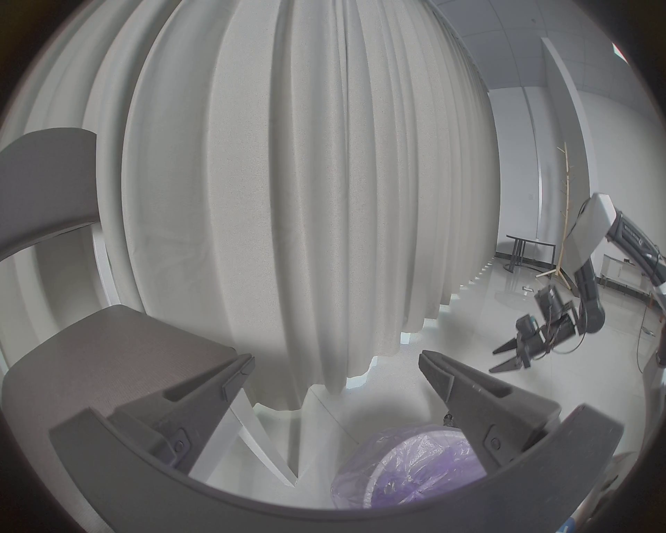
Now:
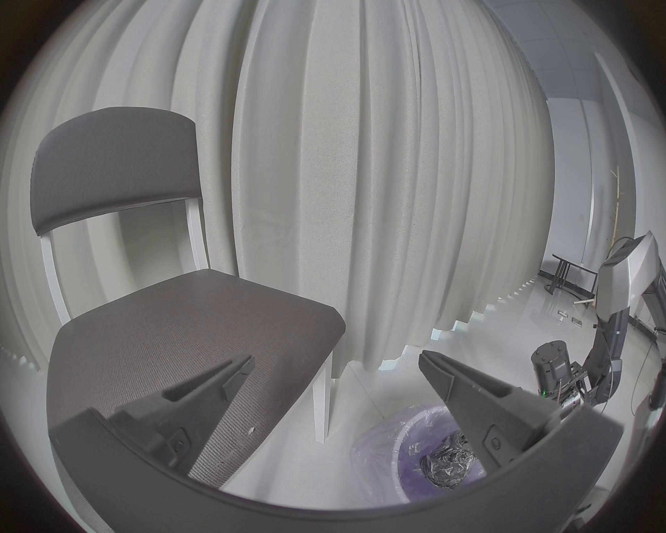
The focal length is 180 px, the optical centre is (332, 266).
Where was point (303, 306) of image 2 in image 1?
[188, 351]
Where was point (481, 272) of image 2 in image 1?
[442, 264]
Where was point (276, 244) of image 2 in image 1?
[184, 265]
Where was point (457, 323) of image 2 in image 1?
[426, 321]
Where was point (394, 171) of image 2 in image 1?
[320, 158]
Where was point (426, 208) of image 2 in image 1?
[366, 199]
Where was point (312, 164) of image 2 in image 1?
[219, 162]
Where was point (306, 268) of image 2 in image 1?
[229, 289]
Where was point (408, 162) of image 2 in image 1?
[335, 146]
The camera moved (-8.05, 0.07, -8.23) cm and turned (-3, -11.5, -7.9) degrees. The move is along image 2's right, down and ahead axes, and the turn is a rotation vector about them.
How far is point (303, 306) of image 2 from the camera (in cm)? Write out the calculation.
In image 1: (188, 351)
Lens distortion: too large to triangulate
Depth: about 25.0 cm
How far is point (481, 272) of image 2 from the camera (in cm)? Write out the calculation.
In image 1: (442, 264)
Lens distortion: too large to triangulate
Depth: about 72.6 cm
